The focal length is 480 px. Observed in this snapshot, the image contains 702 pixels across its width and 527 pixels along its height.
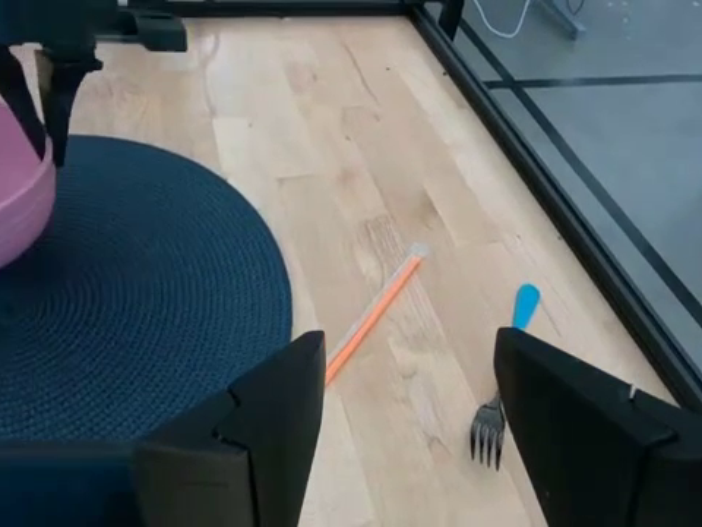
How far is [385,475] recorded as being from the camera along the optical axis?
0.300m

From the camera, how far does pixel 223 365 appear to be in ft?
1.082

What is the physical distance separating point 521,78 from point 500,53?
9.69 inches

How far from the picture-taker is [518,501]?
0.981 ft

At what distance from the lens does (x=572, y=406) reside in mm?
72

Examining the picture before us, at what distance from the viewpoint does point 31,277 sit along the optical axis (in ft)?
1.159

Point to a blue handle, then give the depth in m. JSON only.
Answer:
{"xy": [525, 305], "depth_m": 0.393}

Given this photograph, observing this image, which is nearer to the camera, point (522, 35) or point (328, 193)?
point (328, 193)

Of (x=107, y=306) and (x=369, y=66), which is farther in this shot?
(x=369, y=66)

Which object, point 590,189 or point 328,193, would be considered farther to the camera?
point 590,189

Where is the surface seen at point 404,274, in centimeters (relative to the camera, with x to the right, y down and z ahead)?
(4.6, 0.9, 40.0)

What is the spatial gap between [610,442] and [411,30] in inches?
27.79

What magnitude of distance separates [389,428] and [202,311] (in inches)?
6.33

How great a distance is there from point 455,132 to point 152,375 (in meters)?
0.398

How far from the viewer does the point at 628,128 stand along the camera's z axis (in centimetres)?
225.1

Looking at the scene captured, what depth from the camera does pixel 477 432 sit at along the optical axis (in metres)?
0.322

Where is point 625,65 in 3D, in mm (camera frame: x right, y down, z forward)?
(1578, -1140, 2650)

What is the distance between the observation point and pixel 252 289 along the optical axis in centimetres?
37.0

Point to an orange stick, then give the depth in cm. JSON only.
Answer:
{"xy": [376, 314], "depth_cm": 37.2}
